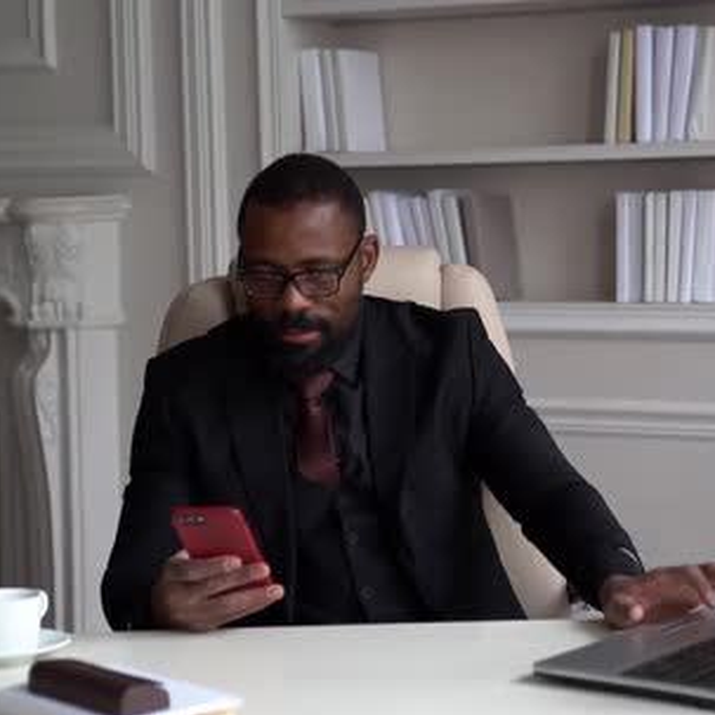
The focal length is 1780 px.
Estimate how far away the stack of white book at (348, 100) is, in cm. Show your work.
Edges: (343, 48), (343, 152)
Actual span ~ 21.5 cm
Span in the image = 152 - 48 = 104 px
Depth = focal length * actual span / span in the image = 1780 * 21.5 / 104 = 368.0 cm
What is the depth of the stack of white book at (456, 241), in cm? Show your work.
Edges: (370, 226), (515, 227)
Actual span ~ 29.5 cm
Span in the image = sqrt((515 - 370)**2 + (227 - 226)**2) = 145 px
Depth = focal length * actual span / span in the image = 1780 * 29.5 / 145 = 362.1 cm
